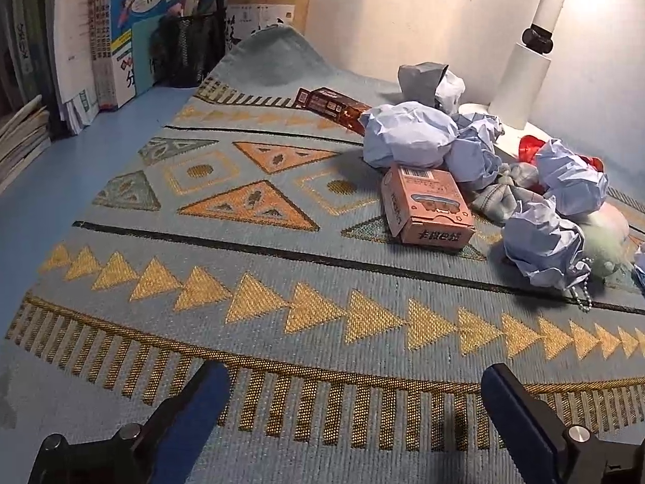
The span of the cardboard box at 426,210 from edge to edge is 2.1 inches.
From the viewpoint of this photo, the cardboard box at 426,210 is 6.6 inches away.
